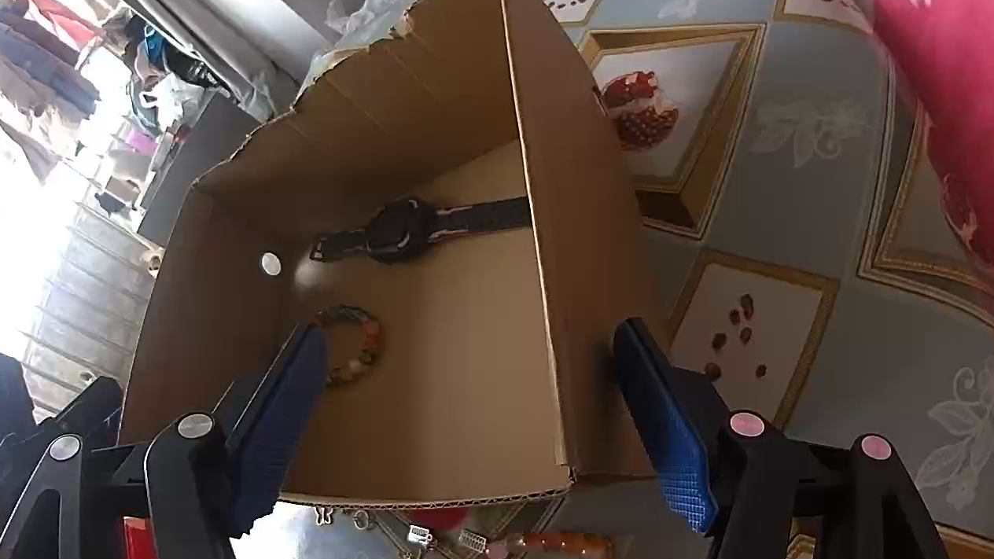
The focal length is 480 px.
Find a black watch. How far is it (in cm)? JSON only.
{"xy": [403, 229], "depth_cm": 31.1}
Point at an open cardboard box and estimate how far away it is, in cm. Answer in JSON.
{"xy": [576, 256], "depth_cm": 12.7}
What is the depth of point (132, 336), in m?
2.02
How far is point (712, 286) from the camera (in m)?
0.19
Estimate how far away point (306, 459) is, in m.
0.27
